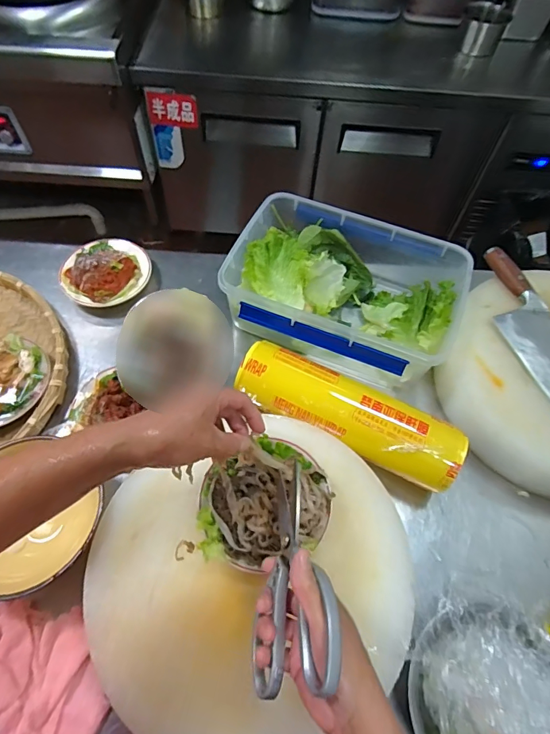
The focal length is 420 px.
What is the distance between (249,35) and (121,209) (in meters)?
0.741

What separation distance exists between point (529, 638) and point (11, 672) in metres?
0.548

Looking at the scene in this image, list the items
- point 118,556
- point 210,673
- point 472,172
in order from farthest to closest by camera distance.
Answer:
point 472,172
point 118,556
point 210,673

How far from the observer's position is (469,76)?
3.834ft

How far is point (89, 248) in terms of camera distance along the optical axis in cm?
73.0

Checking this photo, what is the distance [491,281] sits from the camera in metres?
0.662

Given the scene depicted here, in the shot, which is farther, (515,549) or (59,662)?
(515,549)

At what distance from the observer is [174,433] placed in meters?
0.336

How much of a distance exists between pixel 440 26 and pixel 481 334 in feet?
3.290

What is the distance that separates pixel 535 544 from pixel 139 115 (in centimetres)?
131.0

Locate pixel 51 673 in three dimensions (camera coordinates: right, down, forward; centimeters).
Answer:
(-23.9, 32.8, 45.4)

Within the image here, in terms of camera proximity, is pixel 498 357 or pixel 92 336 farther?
pixel 92 336

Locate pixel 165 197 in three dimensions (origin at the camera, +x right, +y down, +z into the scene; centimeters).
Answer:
(-36.1, -55.7, 139.4)

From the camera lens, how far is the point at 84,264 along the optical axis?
709mm

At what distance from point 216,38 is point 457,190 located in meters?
0.879

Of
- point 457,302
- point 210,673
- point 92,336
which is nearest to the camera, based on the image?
point 210,673

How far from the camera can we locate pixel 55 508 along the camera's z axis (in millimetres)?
306

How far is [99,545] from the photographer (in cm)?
47.4

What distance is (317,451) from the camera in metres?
0.544

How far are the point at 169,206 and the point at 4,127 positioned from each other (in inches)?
19.31

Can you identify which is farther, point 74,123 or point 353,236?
point 74,123

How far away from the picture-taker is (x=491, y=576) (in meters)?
0.534

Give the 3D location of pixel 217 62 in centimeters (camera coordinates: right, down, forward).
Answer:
(-17.3, -91.3, 127.4)
